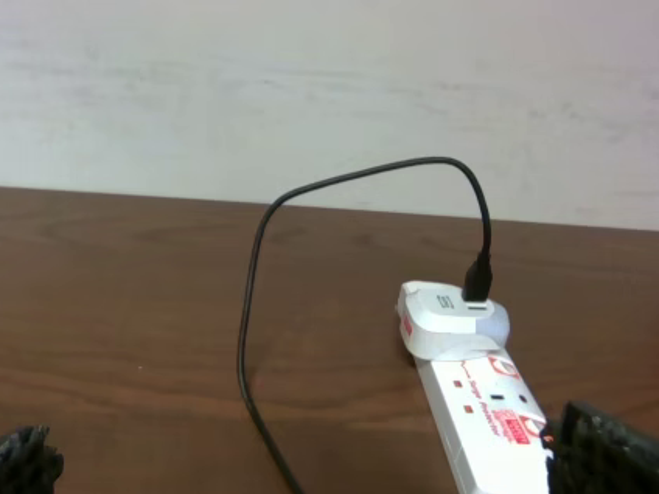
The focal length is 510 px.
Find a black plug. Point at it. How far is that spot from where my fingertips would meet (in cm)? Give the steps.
Where the fingertips would meet: pixel (283, 462), depth ≈ 9.5 cm
Black plug: pixel (481, 274), depth ≈ 33.6 cm
Ahead = object depth - fingertip depth = 33.6 - 9.5 = 24.1 cm
Right of the fingertips ≈ 13.1 cm
Down from the fingertips ≈ -3.7 cm
Total distance = √(ahead² + right² + down²) = √(24.1² + 13.1² + (-3.7)²) = 27.7 cm
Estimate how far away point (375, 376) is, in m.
0.36
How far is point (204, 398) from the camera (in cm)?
33.0
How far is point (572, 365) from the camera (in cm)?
38.3
